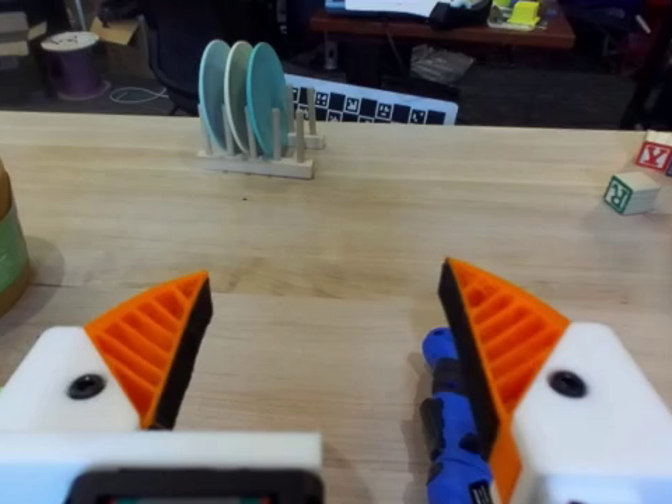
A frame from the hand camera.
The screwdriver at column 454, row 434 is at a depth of 11 in.
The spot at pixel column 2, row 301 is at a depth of 14 in.
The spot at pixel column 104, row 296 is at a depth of 16 in.
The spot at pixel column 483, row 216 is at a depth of 19 in.
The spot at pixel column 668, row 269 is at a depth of 17 in.
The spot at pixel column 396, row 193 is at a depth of 20 in.
